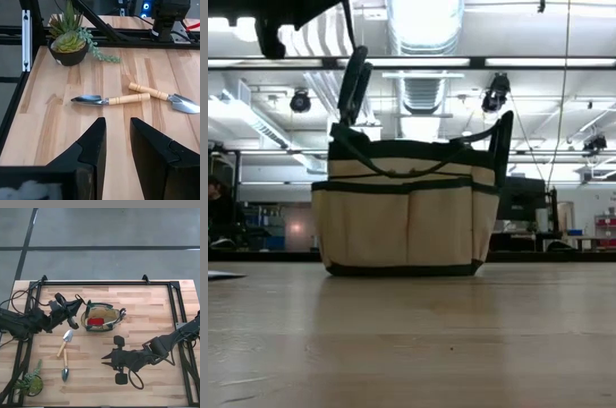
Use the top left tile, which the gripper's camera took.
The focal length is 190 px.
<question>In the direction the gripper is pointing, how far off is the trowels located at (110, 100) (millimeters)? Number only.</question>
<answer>287</answer>
